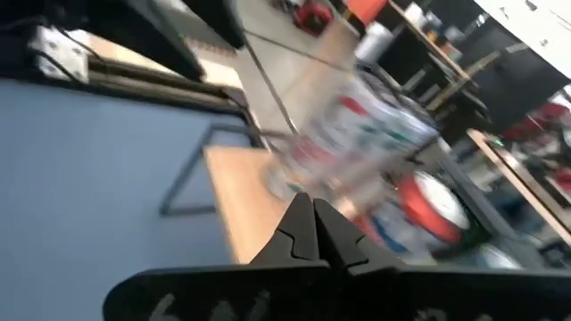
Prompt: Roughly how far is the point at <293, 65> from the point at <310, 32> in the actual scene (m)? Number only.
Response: 1.24

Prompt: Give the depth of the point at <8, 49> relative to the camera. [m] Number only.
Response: 0.36

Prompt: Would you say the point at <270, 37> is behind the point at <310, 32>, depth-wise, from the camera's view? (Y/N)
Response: N

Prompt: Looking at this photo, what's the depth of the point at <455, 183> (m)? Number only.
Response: 2.37

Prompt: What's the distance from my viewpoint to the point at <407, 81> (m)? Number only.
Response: 3.85

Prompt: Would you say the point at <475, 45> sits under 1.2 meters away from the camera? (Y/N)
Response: N

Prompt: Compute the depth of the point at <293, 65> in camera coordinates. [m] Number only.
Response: 3.13

